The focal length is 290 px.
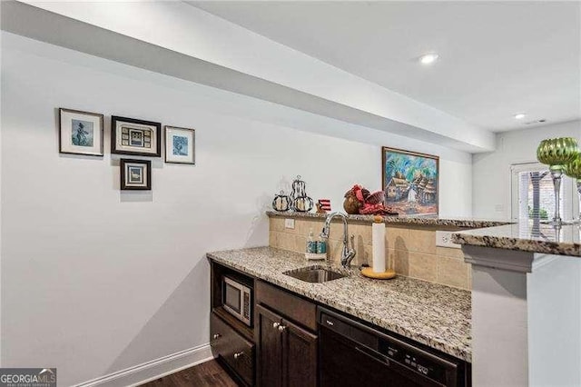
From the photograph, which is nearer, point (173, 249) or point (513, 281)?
point (513, 281)

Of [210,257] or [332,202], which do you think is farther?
[332,202]

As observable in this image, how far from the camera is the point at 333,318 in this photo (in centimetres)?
130

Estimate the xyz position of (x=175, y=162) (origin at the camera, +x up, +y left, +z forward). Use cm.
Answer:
(24, 88, 225)

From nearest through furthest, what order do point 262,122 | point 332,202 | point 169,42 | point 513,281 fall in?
point 513,281 → point 169,42 → point 262,122 → point 332,202

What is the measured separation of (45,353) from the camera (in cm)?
178

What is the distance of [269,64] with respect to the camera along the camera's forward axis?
2.21m

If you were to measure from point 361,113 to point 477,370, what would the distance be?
101 inches

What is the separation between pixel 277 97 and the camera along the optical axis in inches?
102

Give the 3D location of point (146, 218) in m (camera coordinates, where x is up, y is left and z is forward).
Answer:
(-0.18, 1.05, 2.14)

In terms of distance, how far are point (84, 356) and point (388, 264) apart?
6.70ft

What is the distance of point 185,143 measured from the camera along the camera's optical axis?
2303 millimetres

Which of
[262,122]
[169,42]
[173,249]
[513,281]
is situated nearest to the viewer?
[513,281]

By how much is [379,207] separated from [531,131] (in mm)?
4582

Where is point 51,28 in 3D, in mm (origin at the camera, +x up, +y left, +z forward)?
(887, 1288, 1577)

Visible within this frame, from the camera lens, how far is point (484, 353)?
2.70 feet

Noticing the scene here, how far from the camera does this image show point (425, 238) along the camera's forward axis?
1620mm

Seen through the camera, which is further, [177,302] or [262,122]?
[262,122]

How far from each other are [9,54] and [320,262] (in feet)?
7.44

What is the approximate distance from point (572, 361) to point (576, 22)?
7.57 ft

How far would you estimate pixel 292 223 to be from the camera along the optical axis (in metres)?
2.57

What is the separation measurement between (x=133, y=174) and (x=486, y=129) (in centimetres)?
543

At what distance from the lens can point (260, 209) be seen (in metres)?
2.77
